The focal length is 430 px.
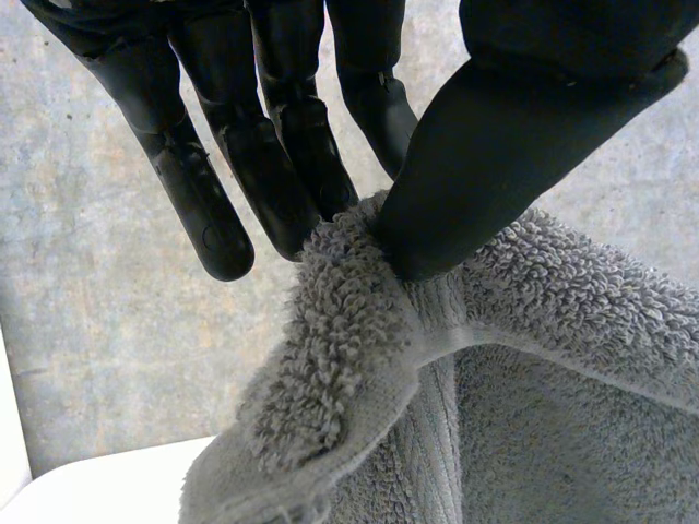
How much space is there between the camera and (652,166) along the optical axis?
2.365 feet

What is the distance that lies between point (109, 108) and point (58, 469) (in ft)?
1.640

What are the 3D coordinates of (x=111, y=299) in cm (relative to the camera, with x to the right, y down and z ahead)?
(-33.1, 4.7, 59.2)

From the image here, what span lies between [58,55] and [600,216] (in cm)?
83.2

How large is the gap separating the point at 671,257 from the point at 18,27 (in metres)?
1.041

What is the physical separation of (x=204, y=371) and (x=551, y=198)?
0.605 metres

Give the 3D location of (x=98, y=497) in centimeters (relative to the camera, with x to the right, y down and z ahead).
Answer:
(-30.5, 28.1, 51.4)

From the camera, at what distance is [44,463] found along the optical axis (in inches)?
23.37

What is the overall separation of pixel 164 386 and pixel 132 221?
0.240m

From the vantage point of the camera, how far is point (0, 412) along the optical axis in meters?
0.544

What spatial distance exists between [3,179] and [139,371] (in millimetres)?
308

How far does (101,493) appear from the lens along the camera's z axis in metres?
0.518

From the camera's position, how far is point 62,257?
57.5cm

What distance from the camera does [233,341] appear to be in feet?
2.052

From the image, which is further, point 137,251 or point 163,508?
point 137,251

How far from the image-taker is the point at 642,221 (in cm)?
72.8

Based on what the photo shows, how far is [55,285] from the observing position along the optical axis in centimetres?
57.7

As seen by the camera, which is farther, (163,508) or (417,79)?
(417,79)

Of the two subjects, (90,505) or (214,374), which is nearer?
(90,505)

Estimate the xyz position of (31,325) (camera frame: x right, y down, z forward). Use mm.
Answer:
(-434, 82, 578)

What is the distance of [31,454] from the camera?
587 millimetres
